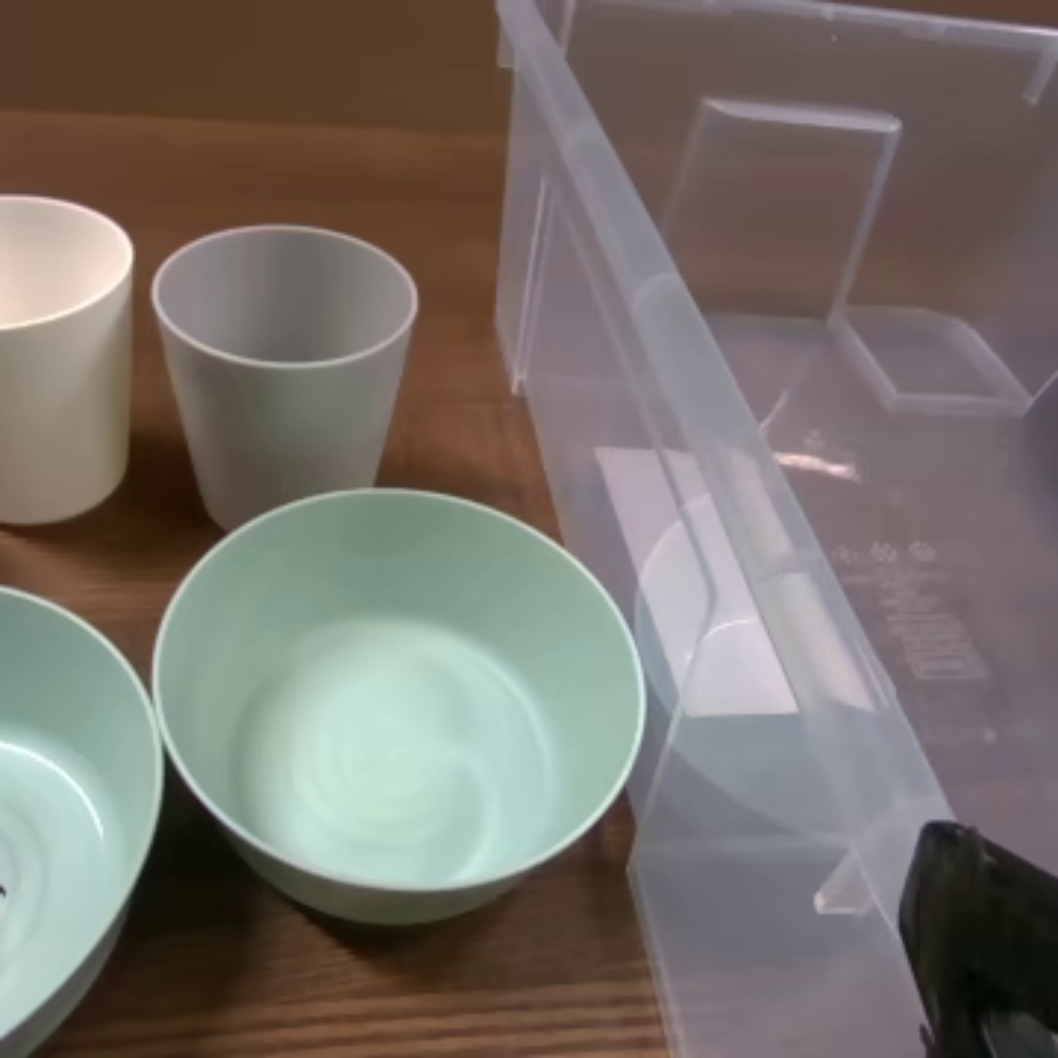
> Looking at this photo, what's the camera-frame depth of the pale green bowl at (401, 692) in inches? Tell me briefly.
Roughly 11.0 inches.
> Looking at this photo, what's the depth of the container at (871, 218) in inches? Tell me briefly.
Roughly 17.0 inches.
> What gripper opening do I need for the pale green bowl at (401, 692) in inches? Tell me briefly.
Best guess: 4.5 inches.
